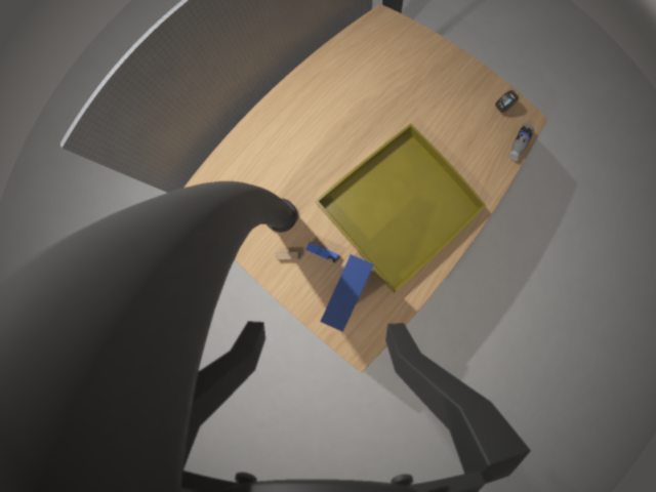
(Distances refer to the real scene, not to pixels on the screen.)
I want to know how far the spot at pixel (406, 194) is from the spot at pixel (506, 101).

44.7 cm

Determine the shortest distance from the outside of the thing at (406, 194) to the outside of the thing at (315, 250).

4.1 cm

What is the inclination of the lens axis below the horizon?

83°

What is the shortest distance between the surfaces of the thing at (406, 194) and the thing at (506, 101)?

29.0 cm

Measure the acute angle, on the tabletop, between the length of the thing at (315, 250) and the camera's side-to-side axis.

24°

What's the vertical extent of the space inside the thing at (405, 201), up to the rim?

3.8 cm

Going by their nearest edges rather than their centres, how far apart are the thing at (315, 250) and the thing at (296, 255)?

2.1 cm

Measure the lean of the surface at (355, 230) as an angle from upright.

90°

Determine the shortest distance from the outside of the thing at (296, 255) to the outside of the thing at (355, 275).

12.1 cm

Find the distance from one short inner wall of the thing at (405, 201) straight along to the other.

32.6 cm

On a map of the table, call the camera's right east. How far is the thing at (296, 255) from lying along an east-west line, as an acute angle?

1°

